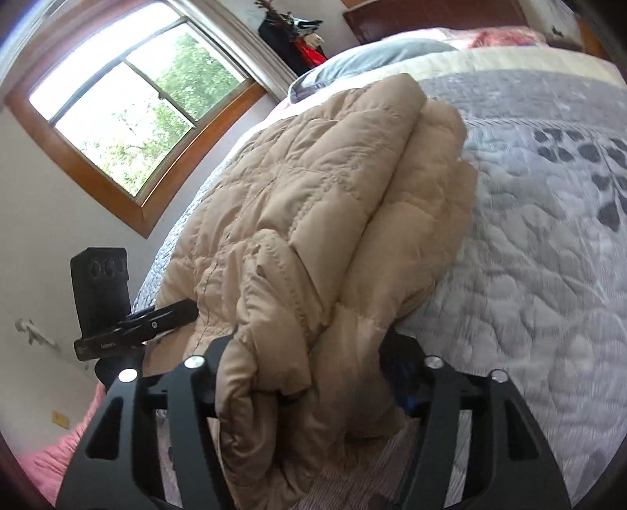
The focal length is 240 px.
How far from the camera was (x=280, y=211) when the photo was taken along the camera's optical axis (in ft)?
0.320

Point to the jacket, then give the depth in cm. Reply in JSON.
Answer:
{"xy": [321, 220], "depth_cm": 8.6}

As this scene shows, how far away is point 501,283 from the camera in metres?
0.106

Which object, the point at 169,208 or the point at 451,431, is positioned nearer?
the point at 451,431

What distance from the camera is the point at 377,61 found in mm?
585

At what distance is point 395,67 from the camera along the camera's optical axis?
1.213 ft

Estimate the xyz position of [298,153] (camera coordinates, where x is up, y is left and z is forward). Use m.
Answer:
(0.061, 0.009, 0.132)

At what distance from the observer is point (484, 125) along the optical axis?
0.531 feet

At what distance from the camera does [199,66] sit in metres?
1.283

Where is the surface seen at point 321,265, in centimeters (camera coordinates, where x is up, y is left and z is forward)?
(-0.3, -0.2, 8.1)

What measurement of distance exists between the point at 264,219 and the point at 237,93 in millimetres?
1979

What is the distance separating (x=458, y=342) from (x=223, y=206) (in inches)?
6.97

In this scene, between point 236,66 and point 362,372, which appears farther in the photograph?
point 236,66

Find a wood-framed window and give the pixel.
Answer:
(129, 114)

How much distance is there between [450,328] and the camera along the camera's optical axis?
11.3 cm

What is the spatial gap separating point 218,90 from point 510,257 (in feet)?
6.739

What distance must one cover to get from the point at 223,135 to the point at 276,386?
1716 millimetres

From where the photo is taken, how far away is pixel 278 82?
4.914 feet

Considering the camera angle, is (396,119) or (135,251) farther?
(135,251)
